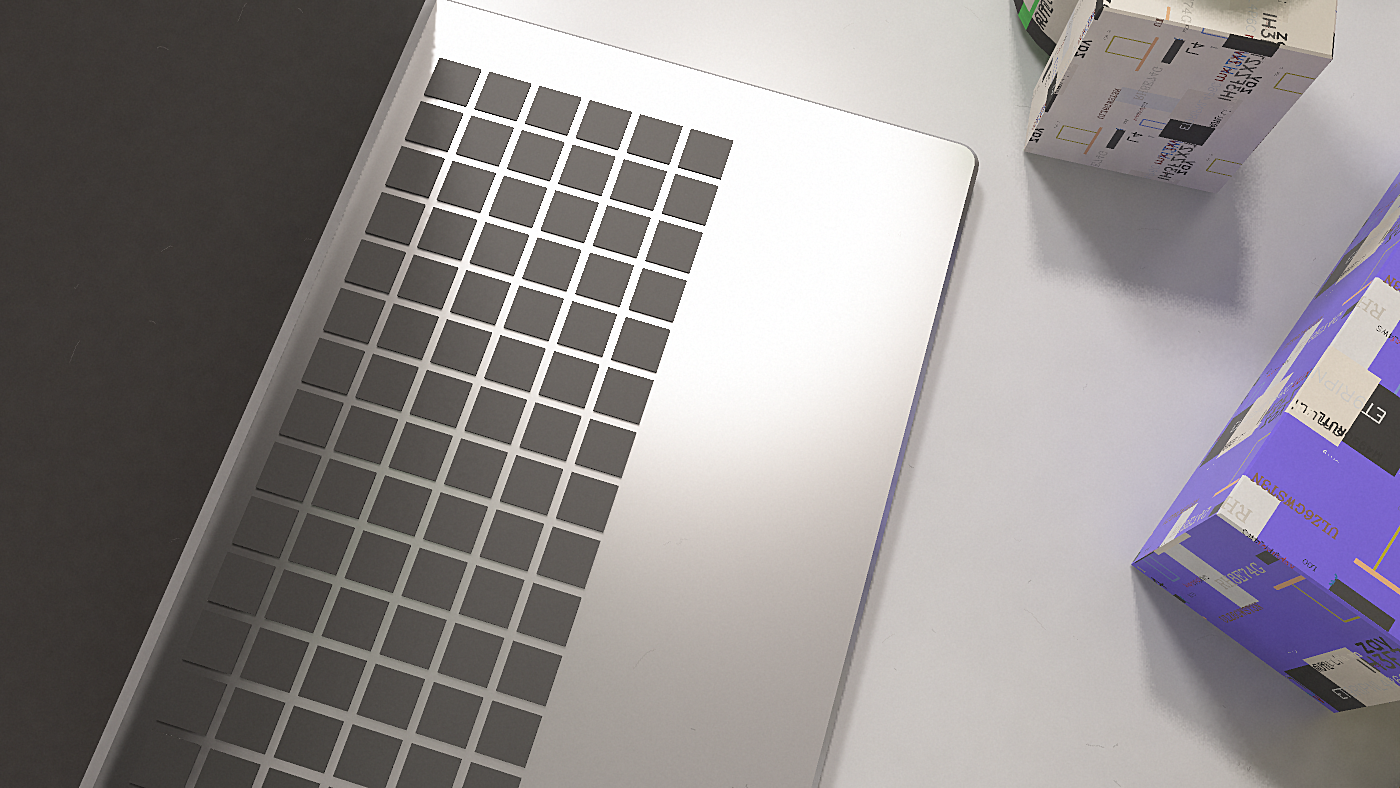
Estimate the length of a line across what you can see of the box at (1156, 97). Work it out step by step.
Physical size ≈ 8.9 cm
Endpoints: (1033, 97), (1300, 97)
Apparent size = 1300 − 1033 = 267 px
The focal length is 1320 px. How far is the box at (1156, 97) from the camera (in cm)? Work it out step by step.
Distance = focal length × physical size ÷ apparent size = 1320 × 8.9 ÷ 267 = 44.0 cm
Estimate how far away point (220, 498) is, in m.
0.422
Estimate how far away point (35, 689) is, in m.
0.352
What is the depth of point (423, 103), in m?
0.470
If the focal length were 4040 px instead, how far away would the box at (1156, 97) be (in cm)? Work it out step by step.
Distance = focal length × physical size ÷ apparent size = 4040 × 8.9 ÷ 267 = 134.7 cm
